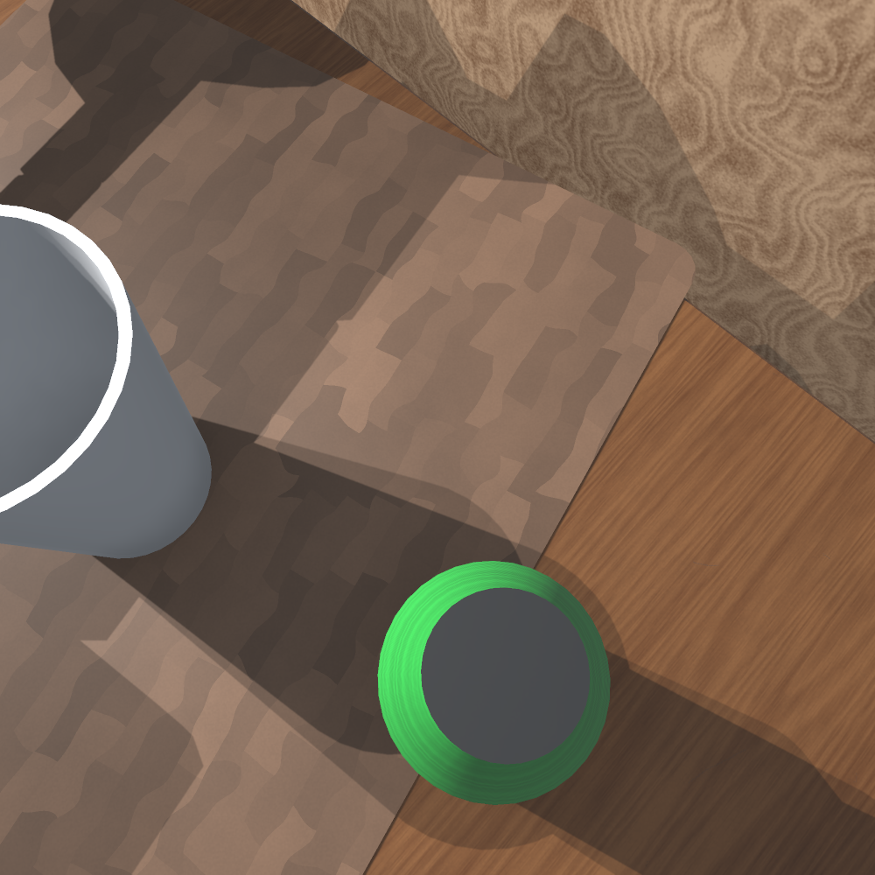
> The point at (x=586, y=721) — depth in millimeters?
154 mm
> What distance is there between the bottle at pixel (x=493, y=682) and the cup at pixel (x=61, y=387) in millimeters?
175 mm
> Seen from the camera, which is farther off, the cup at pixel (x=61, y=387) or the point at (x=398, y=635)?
the cup at pixel (x=61, y=387)
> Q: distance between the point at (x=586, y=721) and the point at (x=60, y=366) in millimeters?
182 mm
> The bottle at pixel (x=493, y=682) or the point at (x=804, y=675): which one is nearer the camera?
the bottle at pixel (x=493, y=682)
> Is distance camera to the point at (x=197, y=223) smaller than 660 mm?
yep
